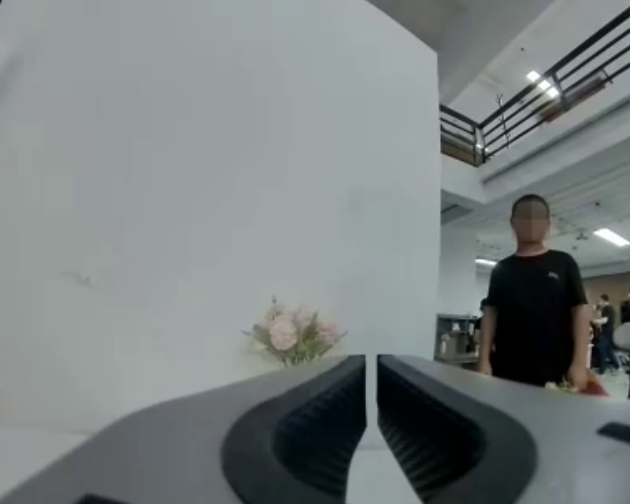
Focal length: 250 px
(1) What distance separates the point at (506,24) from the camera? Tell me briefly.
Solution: 2.167 m or so.
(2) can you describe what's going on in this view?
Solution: a gripper's dark jaws are in the foreground, facing a big plain white wall or panel with some pale pink flowers in front of it. on the right, a person in a black t-shirt stands in a large indoor space, with an upper level behind a dark railing and a few other people further back.
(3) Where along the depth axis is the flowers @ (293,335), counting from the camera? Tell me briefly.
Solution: Somewhere near 0.389 m.
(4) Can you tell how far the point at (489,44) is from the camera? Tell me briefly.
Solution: 2.535 m or so.
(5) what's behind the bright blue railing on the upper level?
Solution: the railing up there is actually black or dark, not bright blue, and there's a ceiling with lights beyond it.
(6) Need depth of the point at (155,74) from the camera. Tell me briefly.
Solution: About 0.514 m.
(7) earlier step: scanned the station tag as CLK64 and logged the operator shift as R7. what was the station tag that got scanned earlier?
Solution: the station tag was CLK64.
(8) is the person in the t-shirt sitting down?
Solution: no, they're standing up.
